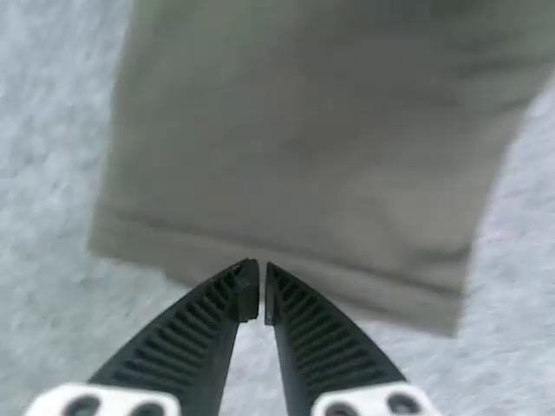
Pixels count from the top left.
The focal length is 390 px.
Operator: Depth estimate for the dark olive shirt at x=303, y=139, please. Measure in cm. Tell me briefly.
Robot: Around 15.3 centimeters.
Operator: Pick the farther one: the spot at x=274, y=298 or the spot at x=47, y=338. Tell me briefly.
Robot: I'd go with the spot at x=47, y=338.
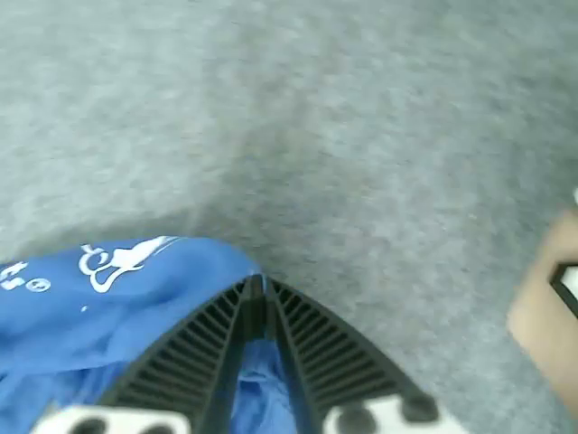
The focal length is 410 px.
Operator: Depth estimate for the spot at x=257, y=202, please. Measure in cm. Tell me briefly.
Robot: Around 28.6 centimeters.
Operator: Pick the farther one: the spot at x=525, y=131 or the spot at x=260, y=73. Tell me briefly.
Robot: I'd go with the spot at x=260, y=73.
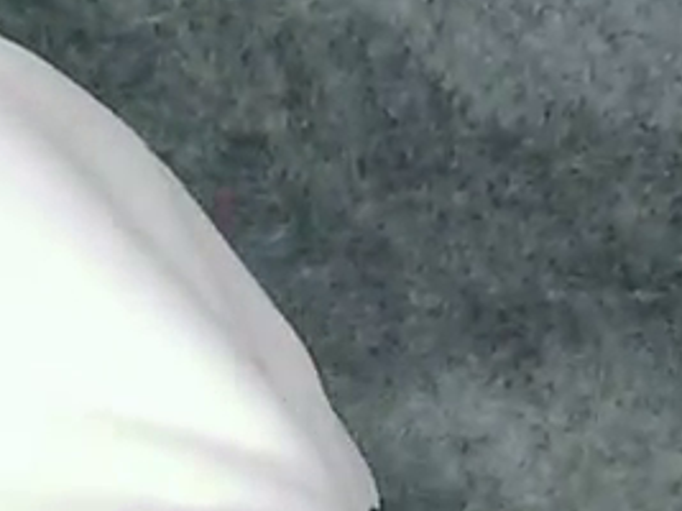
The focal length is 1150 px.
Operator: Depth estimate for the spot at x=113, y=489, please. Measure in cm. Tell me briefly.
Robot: Around 13.2 centimeters.
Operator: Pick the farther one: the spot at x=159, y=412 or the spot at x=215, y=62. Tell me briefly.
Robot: I'd go with the spot at x=215, y=62.
